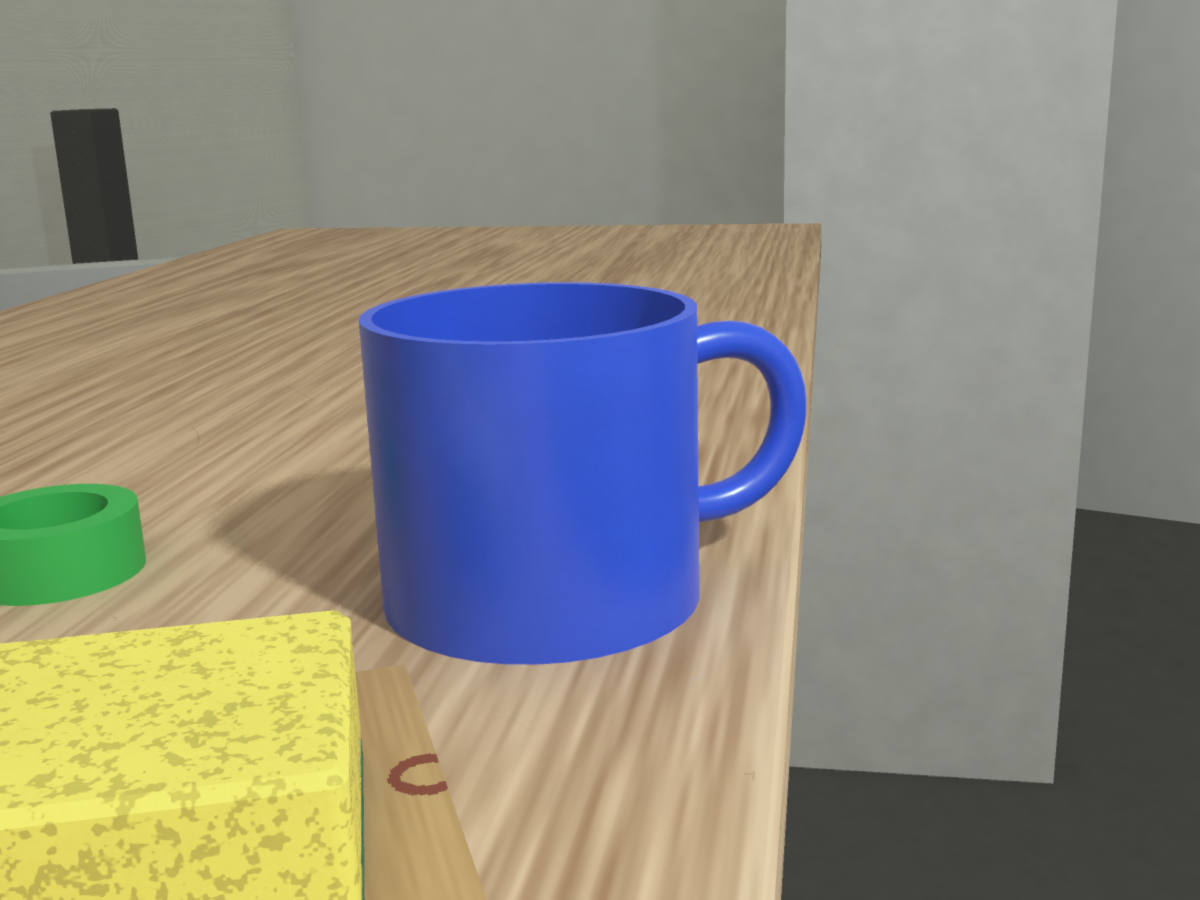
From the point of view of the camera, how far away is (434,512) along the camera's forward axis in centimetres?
29.3

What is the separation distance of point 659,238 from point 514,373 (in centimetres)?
79.1

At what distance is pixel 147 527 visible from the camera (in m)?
0.398

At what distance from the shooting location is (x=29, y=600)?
13.39 inches

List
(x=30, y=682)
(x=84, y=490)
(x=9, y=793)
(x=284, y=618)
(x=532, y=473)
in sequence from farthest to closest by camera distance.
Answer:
(x=84, y=490), (x=532, y=473), (x=284, y=618), (x=30, y=682), (x=9, y=793)

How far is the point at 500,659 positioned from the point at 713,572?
7.6cm

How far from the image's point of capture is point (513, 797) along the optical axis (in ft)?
0.797

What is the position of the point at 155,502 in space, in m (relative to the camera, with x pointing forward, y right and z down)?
(0.422, -0.149, 0.018)

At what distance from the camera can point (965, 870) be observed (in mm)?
1741

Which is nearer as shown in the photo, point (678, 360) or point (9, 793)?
point (9, 793)

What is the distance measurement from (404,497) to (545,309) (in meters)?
0.082

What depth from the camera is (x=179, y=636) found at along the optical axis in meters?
0.236

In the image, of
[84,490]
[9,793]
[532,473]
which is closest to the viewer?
[9,793]

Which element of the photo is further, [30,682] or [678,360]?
[678,360]

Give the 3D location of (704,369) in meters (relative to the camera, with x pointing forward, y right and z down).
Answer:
(0.585, 0.048, -0.037)

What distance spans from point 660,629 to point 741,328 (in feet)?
0.274

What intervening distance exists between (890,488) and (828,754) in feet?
1.479

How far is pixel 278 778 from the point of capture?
0.187 m

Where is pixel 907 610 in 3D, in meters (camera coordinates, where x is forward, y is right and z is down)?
(1.898, 0.462, 0.241)

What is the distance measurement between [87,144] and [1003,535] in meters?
1.945

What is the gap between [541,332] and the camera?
357 millimetres

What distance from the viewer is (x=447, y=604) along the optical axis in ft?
0.980
